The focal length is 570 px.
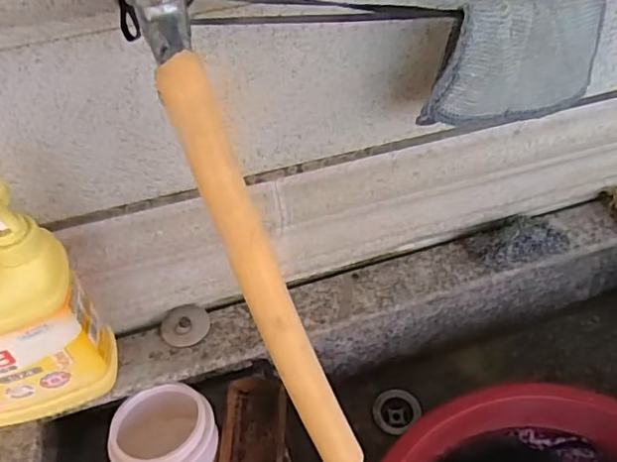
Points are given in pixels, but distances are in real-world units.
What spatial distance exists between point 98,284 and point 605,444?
509 mm

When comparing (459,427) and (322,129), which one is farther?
(459,427)

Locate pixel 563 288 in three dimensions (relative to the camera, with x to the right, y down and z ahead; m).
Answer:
(0.337, 0.077, 0.755)

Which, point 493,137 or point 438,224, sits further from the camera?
point 438,224

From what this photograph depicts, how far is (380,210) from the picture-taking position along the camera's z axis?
0.551m

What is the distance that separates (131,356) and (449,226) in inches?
13.63

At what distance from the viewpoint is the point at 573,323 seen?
2.587 ft

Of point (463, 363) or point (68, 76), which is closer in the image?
point (68, 76)

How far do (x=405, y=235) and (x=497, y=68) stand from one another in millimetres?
233

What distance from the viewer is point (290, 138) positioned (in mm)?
470

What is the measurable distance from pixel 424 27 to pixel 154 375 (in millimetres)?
384

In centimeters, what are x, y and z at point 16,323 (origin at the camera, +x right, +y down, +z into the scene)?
(-20.3, 6.5, 39.8)

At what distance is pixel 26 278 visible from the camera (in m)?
0.383

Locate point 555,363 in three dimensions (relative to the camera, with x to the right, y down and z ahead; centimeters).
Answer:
(32.4, 17.4, 75.0)

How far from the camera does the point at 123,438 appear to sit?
568 millimetres

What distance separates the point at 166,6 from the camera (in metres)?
0.265

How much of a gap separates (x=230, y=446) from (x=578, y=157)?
449 mm

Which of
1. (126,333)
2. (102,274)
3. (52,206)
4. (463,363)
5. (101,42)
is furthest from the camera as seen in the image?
(463,363)

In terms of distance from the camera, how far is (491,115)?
1.376 feet

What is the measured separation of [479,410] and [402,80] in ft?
1.151

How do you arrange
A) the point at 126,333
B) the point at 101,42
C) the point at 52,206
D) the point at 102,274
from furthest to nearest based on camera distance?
the point at 126,333 → the point at 102,274 → the point at 52,206 → the point at 101,42

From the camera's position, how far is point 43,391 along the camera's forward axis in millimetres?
460

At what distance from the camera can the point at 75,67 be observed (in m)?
0.377
